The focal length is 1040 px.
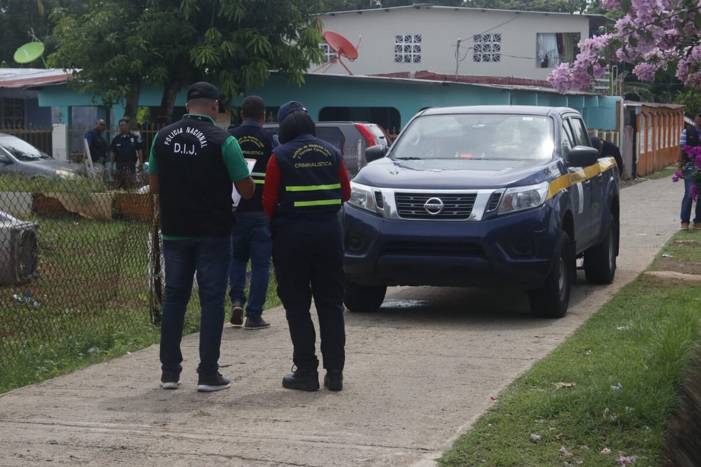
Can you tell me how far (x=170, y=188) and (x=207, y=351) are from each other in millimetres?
1012

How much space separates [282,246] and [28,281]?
192 inches

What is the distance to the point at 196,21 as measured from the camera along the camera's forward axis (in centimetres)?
2438

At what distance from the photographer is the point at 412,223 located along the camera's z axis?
28.1 feet

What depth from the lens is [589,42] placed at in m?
8.37

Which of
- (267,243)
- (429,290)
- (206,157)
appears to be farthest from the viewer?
(429,290)

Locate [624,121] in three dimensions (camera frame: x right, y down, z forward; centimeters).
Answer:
(944, -385, 3578)

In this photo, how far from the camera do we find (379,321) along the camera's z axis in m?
8.94

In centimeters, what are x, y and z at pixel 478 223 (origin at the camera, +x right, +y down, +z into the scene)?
(103, -8, 841)

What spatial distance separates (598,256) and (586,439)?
6.22m

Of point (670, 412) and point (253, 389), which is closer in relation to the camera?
point (670, 412)

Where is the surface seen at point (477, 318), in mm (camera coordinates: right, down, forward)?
(1105, 740, 9047)

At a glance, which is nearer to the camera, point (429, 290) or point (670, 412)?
point (670, 412)

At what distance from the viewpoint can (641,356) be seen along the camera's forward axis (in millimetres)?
6648

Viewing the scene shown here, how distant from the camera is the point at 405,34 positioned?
41938mm

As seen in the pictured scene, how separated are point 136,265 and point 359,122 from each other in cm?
1060

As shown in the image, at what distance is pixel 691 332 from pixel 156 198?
14.7ft

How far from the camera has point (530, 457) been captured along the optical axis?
485 centimetres

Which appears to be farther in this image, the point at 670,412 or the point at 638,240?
the point at 638,240

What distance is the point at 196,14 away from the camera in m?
24.1

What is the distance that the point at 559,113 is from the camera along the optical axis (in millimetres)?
10195

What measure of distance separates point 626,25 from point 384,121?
2428 centimetres

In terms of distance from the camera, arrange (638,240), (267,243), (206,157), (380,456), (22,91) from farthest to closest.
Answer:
(22,91)
(638,240)
(267,243)
(206,157)
(380,456)
